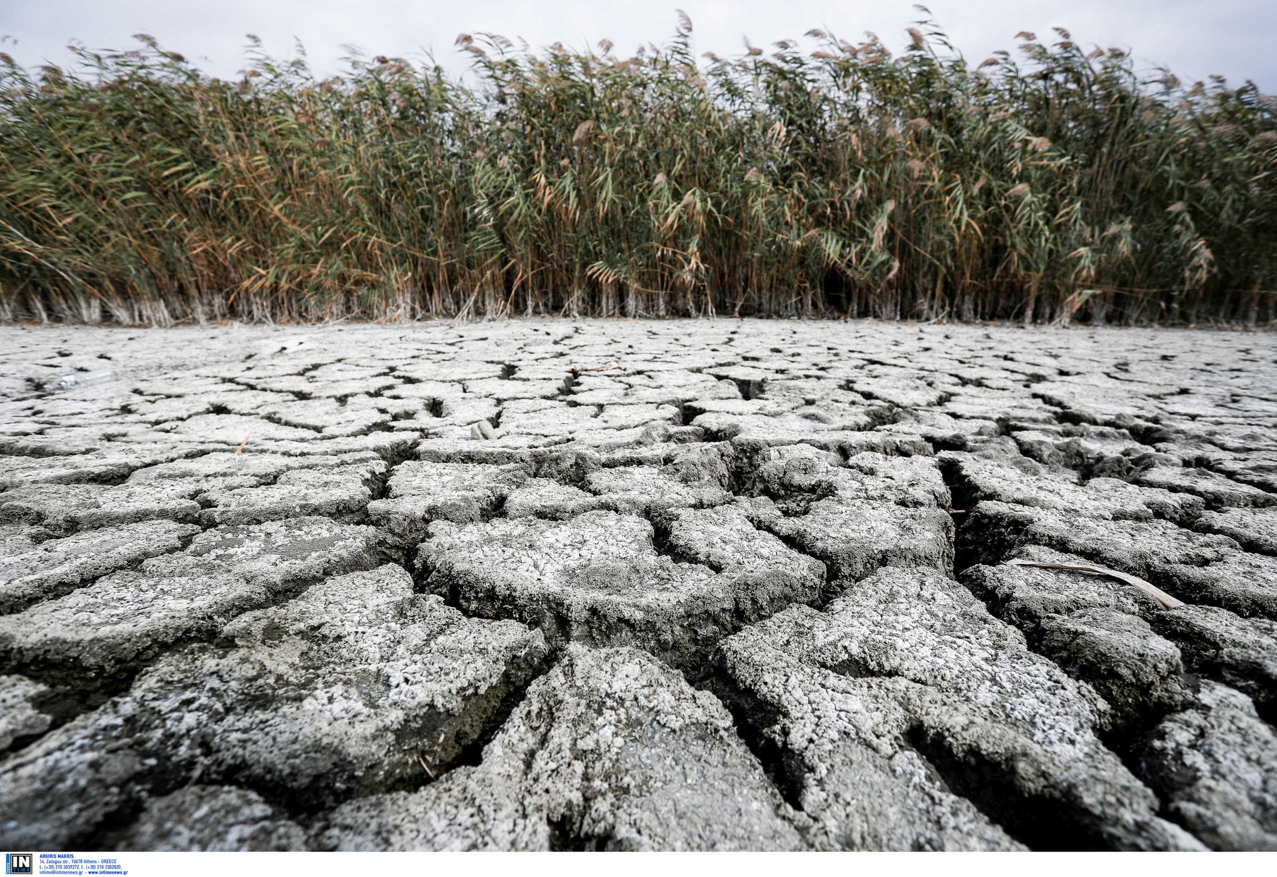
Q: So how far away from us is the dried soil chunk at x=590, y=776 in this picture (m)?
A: 0.395
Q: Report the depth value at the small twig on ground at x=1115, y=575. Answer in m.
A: 0.580
